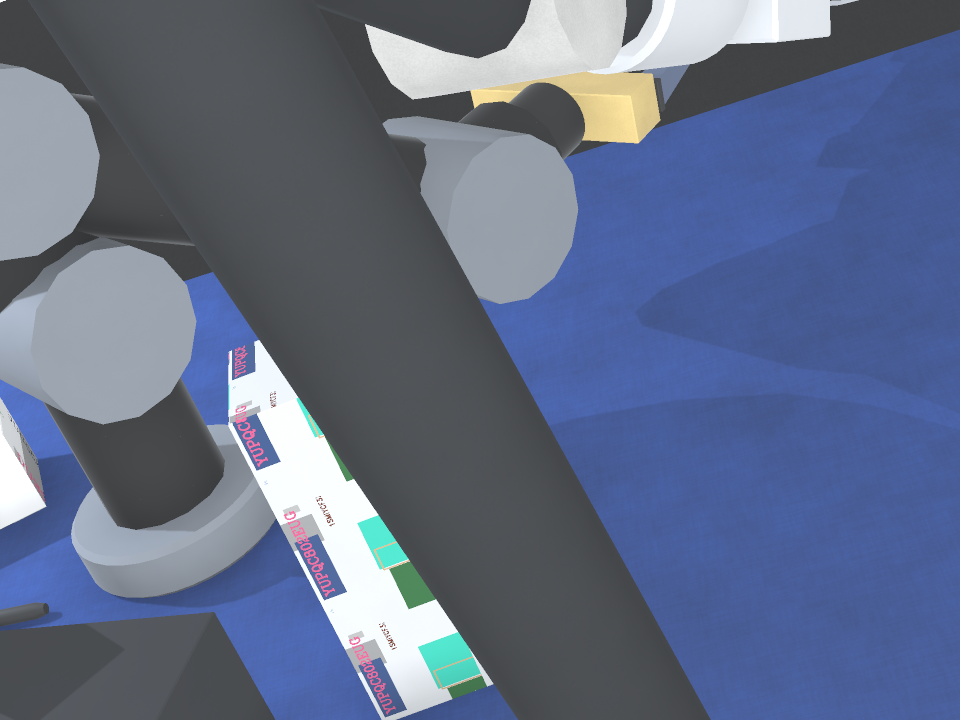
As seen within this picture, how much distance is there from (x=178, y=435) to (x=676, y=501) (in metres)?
0.309

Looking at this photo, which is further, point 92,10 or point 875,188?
point 875,188

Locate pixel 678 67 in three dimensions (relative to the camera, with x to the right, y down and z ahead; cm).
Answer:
(14.0, -20.6, 117.8)

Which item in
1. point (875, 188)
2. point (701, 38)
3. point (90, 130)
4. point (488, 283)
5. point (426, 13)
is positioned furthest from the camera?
point (875, 188)

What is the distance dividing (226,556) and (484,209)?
0.873ft

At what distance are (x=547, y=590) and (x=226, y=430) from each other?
66.1 cm

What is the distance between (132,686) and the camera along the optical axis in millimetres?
820

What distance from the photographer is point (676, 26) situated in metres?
0.683

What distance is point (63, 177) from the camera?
925 mm

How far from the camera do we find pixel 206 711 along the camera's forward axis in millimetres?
831

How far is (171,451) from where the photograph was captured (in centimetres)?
102.6

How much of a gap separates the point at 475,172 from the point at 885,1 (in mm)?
2311

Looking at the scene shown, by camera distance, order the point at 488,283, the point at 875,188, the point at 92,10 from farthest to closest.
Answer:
the point at 875,188 → the point at 488,283 → the point at 92,10

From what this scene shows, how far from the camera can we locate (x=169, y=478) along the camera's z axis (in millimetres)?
1029

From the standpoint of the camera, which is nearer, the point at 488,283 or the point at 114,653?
the point at 114,653

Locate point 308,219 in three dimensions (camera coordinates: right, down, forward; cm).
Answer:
(-4.0, -3.2, 38.6)

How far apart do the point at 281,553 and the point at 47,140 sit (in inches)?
11.44

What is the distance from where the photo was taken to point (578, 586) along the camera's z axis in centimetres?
48.4

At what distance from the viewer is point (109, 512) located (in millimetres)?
1052

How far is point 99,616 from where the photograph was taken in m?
1.045

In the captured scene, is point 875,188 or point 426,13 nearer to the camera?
point 426,13

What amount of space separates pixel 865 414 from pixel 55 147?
0.476 meters

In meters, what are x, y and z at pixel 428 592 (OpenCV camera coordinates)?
(-0.026, 0.116, 0.834)
